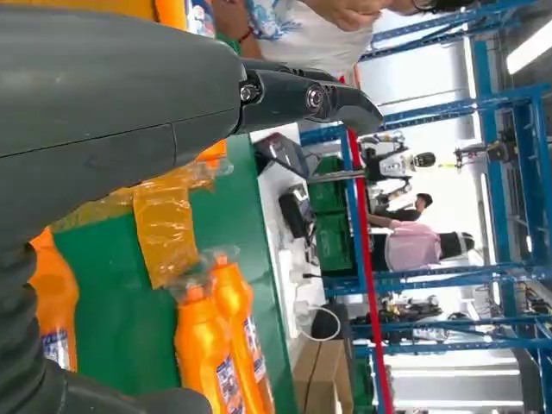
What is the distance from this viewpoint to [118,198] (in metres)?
0.442

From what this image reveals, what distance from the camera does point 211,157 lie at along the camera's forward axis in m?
0.573

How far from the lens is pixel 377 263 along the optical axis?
8.914 ft

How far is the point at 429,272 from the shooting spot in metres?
2.560
